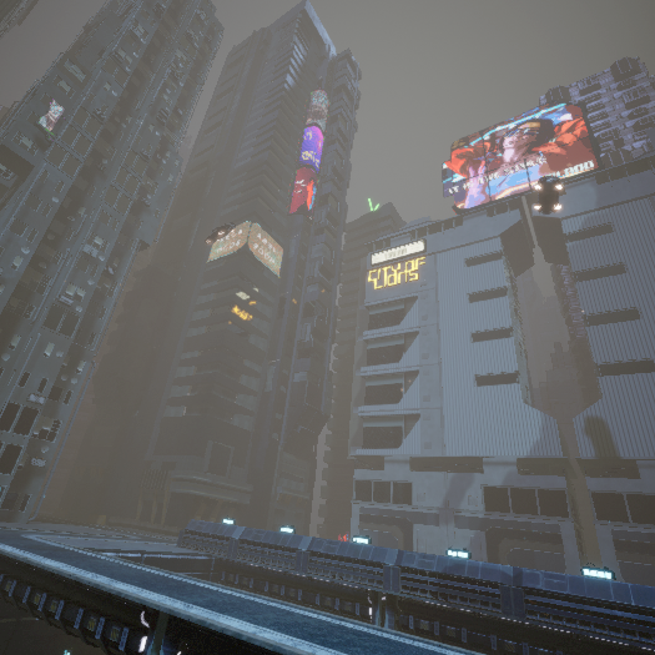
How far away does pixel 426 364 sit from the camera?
55.4m

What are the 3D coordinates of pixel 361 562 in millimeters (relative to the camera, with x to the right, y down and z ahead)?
(1868, 13579, 23834)

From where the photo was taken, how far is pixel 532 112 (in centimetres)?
6436

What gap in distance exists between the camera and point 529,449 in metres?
44.9

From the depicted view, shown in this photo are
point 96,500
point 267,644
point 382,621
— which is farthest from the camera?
point 96,500

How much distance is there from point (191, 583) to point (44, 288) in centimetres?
3234

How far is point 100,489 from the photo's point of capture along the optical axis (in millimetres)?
48056

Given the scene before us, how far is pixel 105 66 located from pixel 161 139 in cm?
947

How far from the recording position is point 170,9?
2185 inches

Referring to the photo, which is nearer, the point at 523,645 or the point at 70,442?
the point at 523,645

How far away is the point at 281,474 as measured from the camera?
55.1 metres

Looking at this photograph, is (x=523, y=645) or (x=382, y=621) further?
(x=382, y=621)

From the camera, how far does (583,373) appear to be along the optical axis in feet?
234

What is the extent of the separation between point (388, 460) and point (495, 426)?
13759 mm

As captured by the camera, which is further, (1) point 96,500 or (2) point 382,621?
(1) point 96,500

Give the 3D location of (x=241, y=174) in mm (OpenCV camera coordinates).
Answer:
(-16229, -28715, 72673)

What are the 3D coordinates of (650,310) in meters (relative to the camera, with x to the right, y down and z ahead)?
(34.26, -1.97, 44.57)

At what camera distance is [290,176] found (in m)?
75.2

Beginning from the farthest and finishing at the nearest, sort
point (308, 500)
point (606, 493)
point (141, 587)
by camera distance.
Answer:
point (308, 500) → point (606, 493) → point (141, 587)

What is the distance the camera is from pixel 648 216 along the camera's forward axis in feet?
160

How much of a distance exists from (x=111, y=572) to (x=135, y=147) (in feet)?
147

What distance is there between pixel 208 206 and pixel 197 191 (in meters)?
6.05

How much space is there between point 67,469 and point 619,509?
2820 inches
